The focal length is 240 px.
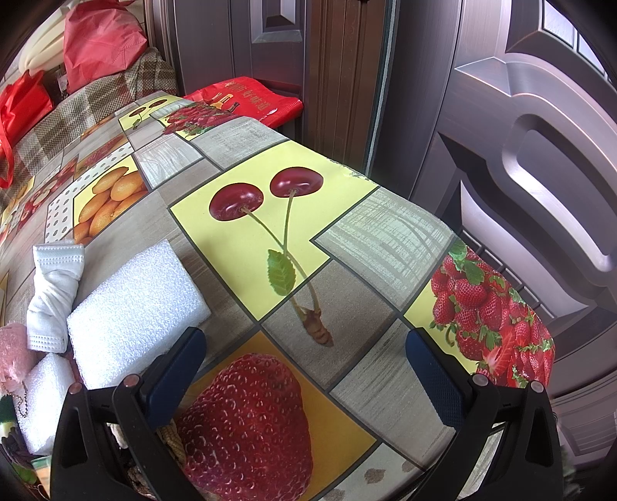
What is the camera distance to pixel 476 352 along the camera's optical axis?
9.7 centimetres

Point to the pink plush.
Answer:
(13, 351)

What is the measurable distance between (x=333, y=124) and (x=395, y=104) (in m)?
0.121

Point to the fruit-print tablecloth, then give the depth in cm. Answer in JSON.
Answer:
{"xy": [346, 238], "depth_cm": 13.8}

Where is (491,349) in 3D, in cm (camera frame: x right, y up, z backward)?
(10.4, -5.0, -9.6)

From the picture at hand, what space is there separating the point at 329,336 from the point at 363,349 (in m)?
0.017

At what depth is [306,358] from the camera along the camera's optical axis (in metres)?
0.103

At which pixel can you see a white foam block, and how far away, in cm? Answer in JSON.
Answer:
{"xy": [134, 300], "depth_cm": 9.3}

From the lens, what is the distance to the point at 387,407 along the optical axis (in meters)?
0.089

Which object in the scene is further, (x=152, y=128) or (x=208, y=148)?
(x=152, y=128)

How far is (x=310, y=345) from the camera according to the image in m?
0.106

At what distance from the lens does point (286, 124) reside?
0.495 m

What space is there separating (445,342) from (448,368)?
4.0cm

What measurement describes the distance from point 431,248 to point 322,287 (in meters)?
0.073

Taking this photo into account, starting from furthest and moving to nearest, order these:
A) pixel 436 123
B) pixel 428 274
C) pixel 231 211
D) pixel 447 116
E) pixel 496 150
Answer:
pixel 436 123 → pixel 447 116 → pixel 496 150 → pixel 231 211 → pixel 428 274

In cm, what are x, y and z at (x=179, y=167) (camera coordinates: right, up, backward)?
(-11.7, 8.7, -18.7)

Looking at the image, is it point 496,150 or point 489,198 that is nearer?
point 496,150

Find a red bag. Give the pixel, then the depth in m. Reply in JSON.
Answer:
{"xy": [246, 98], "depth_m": 0.500}

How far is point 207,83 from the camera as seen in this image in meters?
0.534

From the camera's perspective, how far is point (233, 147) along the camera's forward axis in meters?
0.199

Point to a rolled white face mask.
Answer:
(53, 293)

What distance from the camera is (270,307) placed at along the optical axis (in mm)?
116
